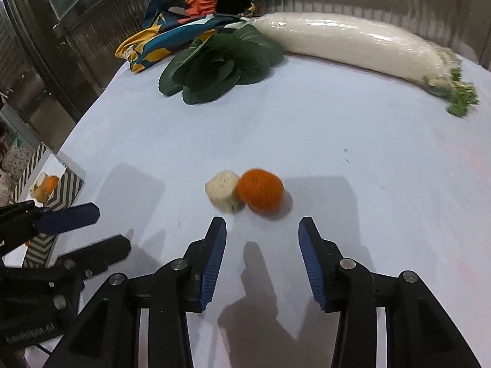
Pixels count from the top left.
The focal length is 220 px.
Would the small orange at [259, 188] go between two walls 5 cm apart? yes
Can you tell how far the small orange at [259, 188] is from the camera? About 14.2 cm from the camera.
